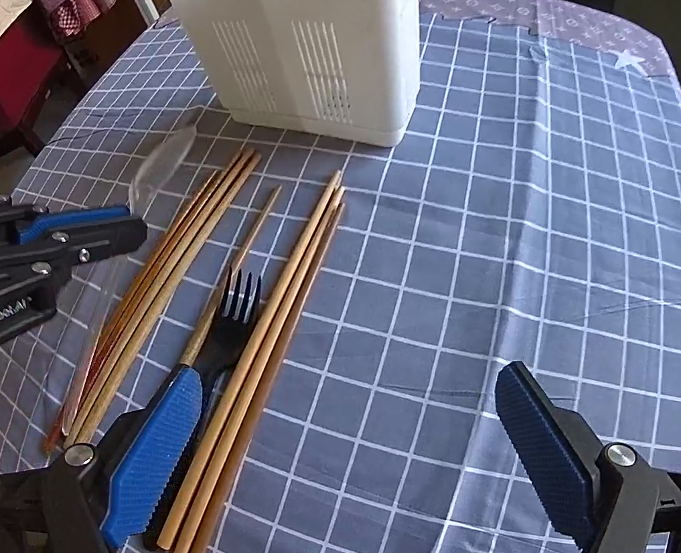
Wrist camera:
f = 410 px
Question: What's the distance to the surface at 282,313 from the camera position? In centimetres, please. Roughly is fine.
Answer: Roughly 22 cm from the viewpoint.

Question: For this image, determine the depth of the surface at 180,211. In centimetres, please. Roughly is fine.
Answer: Looks like 26 cm.

Question: How far is the black fork near 232,310 from where the picture was taken? In centimetres, please. Roughly is fine.
Answer: Looks like 22 cm.

Question: So how far away from us is the surface at 112,310 in this picture? In centimetres, please. Roughly is fine.
Answer: Roughly 24 cm from the viewpoint.

Question: Identify whichever of the surface at 645,0 and the surface at 126,434 lies farther from the camera.
Answer: The farther one is the surface at 645,0.

